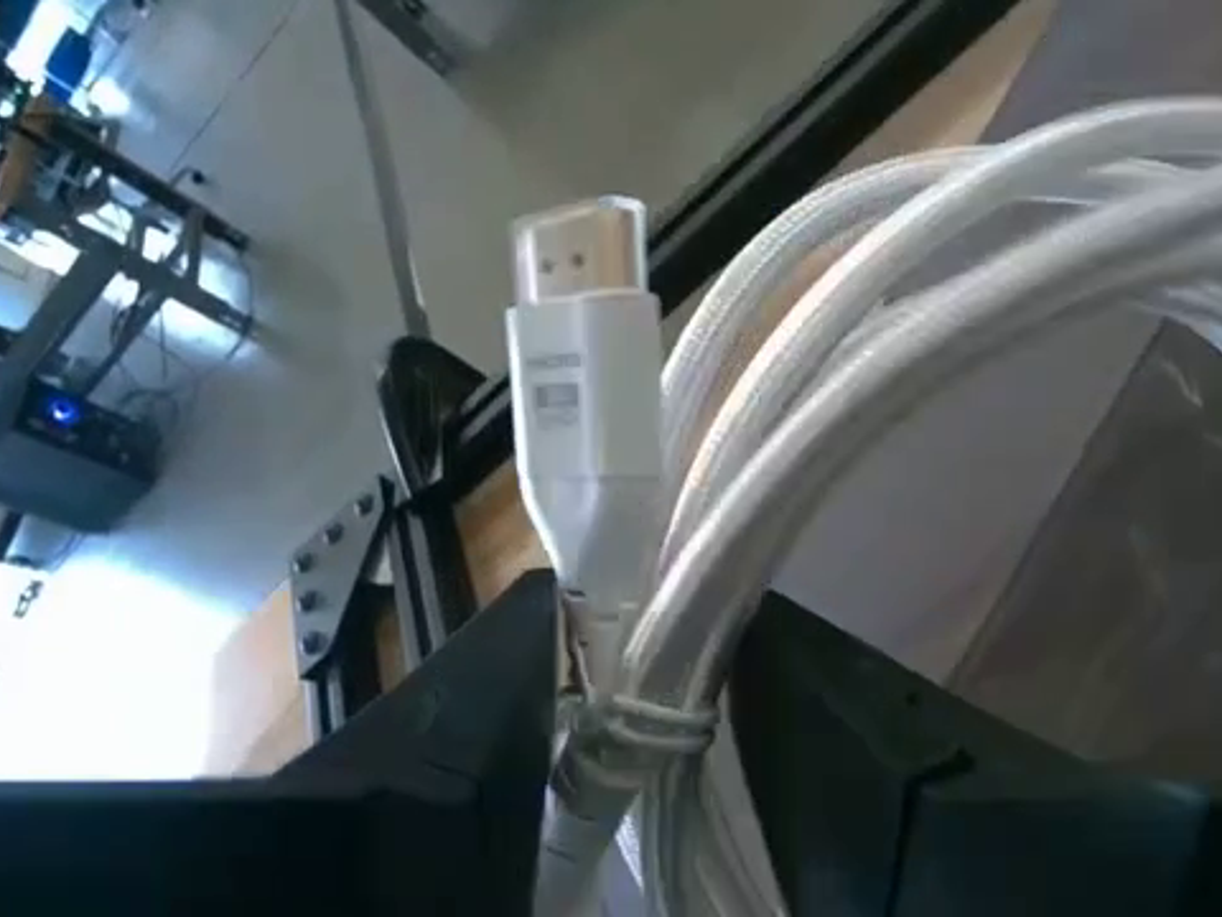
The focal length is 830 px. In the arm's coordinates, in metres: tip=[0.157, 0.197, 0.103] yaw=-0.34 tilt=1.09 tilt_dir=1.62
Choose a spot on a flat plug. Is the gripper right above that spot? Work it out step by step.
Flat plug: pixel (584, 332)
Going straight down, the gripper lands at: (640, 611)
Gap right in the picture ~ 0.016 m (as if seen from straight overhead; perspective puts the point's pixel left of the landing spot)
Gap up in the picture ~ 0.016 m
Picture right, in the arm's axes = (cos(yaw), sin(yaw)) = (cos(-0.34), sin(-0.34)) = (0.943, -0.333)
Picture up, in the arm's axes = (-sin(yaw), cos(yaw)) = (0.333, 0.943)
Move = gap right * picture right + gap up * picture up = 0.016 * (0.943, -0.333) + 0.016 * (0.333, 0.943) = (0.020, 0.010) m
Goal = tip + move = (0.157, 0.197) + (0.020, 0.010) = (0.177, 0.207) m
Length of the move = sqrt(0.020**2 + 0.010**2) = 0.022 m
Lined up (within 0.02 m)? 0.022 >= 0.02, so no
